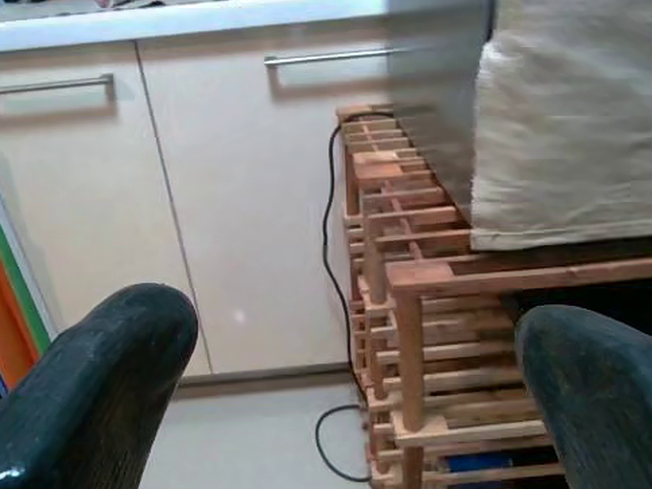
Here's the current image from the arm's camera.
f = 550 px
How far off is pixel [69, 365] from whoever took this picture? 2.7 inches or so.
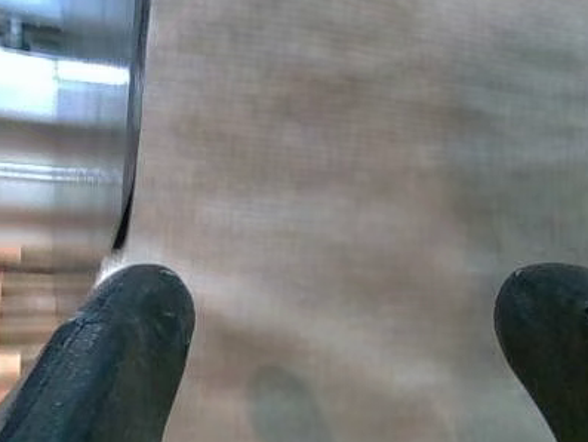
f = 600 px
How far off is pixel [52, 193] from whoever took this picture? 22.0 inches or so.
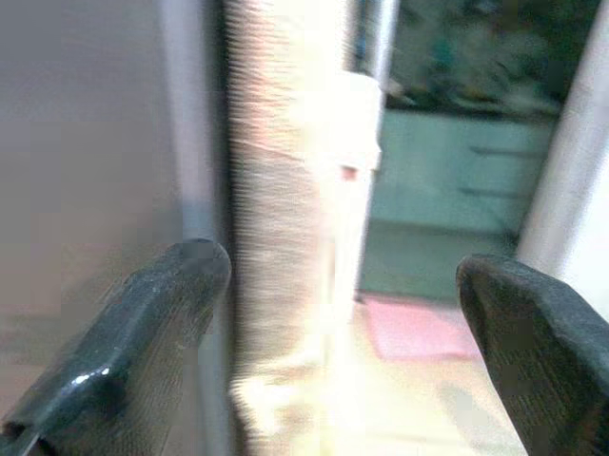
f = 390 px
How far off is pixel [491, 332] from whoever took this picture? 3.3 inches or so.
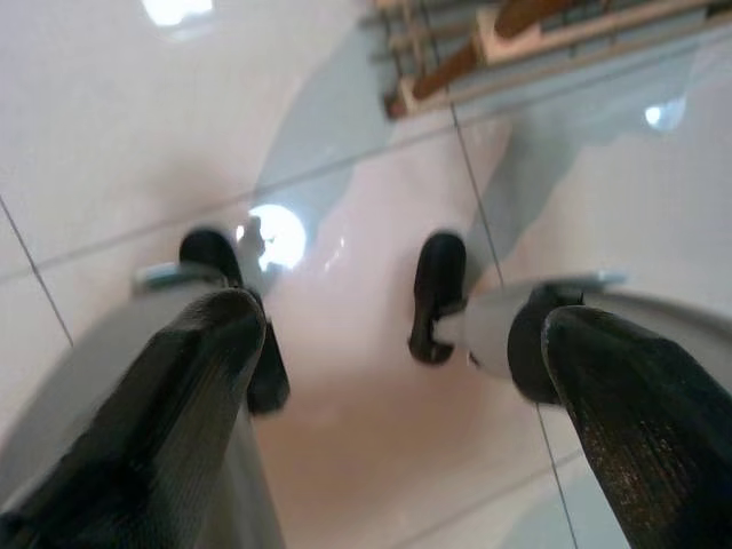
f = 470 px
How far off is pixel [78, 111] from whoever took this picture? 21.0 inches or so.
